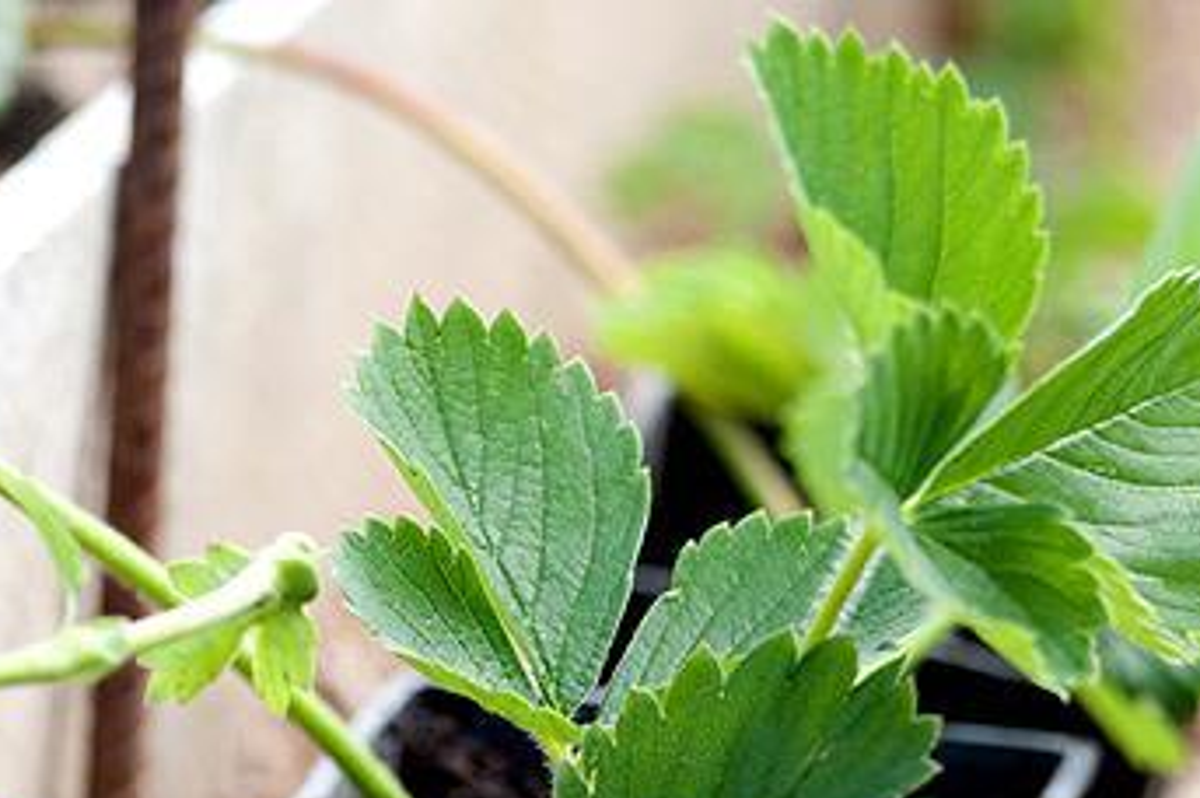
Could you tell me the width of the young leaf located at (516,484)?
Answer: 3.9 cm
